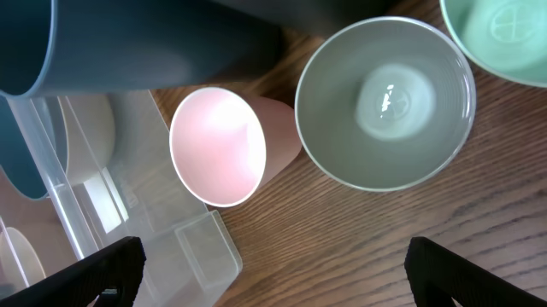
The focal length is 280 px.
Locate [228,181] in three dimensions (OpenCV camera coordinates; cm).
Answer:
(-3.0, 2.0, 19.5)

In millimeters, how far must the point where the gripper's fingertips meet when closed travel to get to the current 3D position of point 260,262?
198

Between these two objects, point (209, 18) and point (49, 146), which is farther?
point (49, 146)

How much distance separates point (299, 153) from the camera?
0.236 metres

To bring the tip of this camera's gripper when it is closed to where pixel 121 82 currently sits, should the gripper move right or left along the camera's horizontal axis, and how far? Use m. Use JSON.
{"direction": "left", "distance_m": 0.067}

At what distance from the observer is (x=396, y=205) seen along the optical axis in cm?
20.5

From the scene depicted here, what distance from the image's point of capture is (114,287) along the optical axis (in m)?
0.082

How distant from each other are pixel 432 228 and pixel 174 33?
204mm

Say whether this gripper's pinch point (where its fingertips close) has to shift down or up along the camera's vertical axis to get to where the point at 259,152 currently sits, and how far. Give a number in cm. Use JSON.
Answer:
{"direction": "up", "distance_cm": 3.5}

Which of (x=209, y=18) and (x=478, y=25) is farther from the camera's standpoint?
(x=478, y=25)

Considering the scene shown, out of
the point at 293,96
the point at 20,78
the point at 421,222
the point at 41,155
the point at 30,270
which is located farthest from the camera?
the point at 30,270

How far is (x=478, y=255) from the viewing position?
18.4cm

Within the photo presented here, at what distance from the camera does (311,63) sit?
13.1 cm

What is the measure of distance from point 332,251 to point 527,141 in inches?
6.10

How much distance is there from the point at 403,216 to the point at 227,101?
0.497 feet

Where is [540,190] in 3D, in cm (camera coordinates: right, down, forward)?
(16.0, 2.3, 16.3)

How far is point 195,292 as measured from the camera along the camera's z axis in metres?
0.334

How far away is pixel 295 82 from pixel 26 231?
40.6 cm

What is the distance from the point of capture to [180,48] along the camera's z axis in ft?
0.431

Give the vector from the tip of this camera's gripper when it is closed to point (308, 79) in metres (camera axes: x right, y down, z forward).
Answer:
(0.019, -0.071, 0.043)

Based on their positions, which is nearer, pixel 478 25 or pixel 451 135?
pixel 451 135

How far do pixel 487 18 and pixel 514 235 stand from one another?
5.30 inches

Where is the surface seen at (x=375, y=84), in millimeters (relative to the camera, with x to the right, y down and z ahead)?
(74, -48, 195)

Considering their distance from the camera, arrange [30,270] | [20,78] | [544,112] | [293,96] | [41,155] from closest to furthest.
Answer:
[20,78]
[544,112]
[41,155]
[293,96]
[30,270]

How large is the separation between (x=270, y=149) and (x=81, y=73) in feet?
0.309

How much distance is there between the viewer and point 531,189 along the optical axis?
166mm

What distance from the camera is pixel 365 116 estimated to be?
0.202m
